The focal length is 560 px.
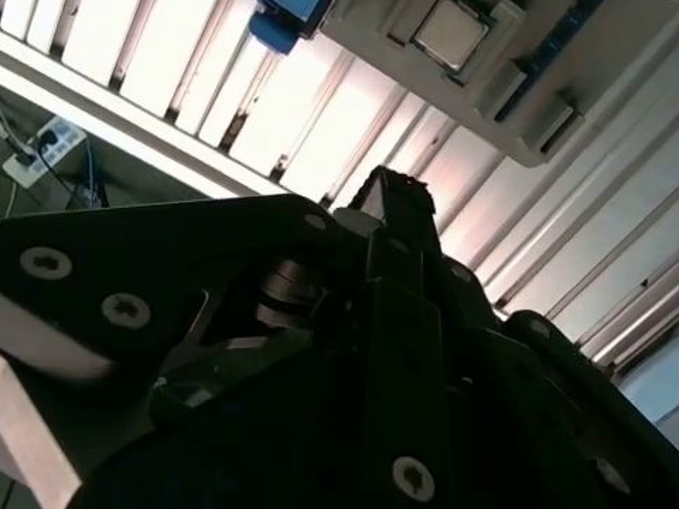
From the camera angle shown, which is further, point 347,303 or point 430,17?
point 430,17

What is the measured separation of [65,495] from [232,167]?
33.8 centimetres

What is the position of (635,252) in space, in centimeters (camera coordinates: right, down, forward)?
(21.7, -0.2, 40.3)

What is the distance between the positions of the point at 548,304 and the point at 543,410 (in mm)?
373

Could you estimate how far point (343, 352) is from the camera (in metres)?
0.090

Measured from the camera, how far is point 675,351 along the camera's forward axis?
41.2 cm

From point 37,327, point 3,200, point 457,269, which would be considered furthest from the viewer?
point 3,200

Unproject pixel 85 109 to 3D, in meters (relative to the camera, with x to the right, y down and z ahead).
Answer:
(-0.168, -0.096, 0.372)

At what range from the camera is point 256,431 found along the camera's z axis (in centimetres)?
7.0

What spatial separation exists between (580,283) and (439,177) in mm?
142

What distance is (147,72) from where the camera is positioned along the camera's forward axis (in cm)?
35.8

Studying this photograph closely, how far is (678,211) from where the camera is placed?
38.2 centimetres

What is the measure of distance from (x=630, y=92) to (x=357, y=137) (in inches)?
6.87

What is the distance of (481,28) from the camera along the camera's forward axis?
1.017 feet

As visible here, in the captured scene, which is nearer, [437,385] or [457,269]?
[437,385]

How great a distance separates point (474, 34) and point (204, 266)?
10.77 inches

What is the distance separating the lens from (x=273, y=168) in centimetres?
39.0

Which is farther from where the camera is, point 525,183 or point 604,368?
point 604,368

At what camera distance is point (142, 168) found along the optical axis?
1.272 m

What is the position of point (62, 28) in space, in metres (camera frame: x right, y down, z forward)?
(-0.173, -0.141, 0.350)

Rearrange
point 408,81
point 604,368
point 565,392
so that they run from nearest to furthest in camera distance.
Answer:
point 565,392 < point 408,81 < point 604,368

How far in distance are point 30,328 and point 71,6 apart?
1.120 ft

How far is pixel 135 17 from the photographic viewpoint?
0.341m
